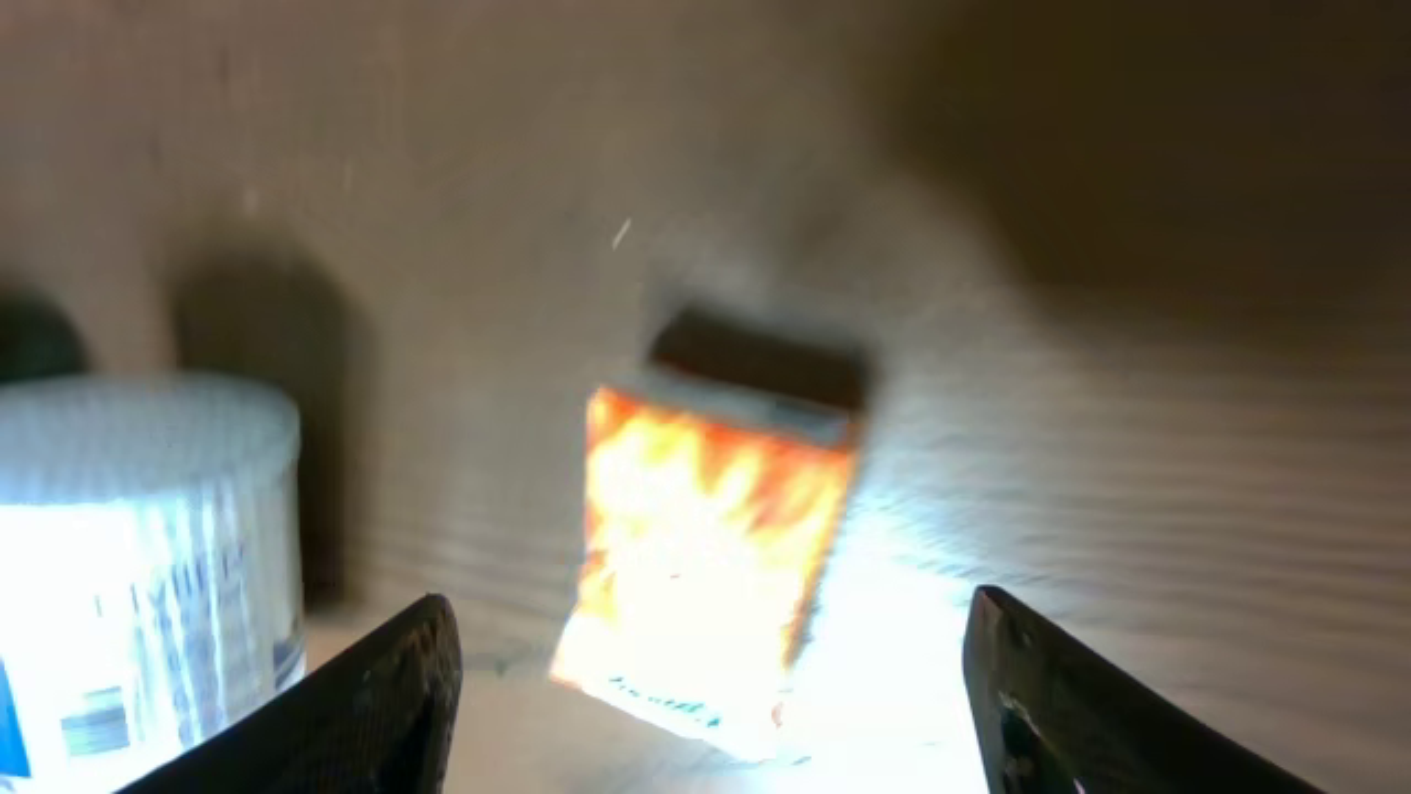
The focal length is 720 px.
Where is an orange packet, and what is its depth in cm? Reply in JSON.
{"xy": [717, 497], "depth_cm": 13.4}
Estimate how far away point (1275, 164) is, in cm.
11.8
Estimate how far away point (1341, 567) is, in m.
0.129
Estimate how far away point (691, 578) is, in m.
0.140
